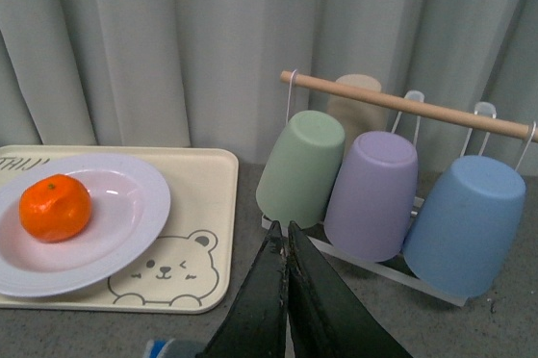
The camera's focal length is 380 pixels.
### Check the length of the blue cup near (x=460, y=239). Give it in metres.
0.119

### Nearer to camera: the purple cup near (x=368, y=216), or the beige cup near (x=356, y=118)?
purple cup

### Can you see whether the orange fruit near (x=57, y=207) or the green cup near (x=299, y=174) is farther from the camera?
orange fruit

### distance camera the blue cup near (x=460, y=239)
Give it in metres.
0.300

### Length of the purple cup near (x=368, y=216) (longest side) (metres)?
0.120

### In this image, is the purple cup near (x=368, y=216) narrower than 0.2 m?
yes

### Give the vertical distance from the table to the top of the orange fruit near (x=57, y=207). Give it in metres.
0.070

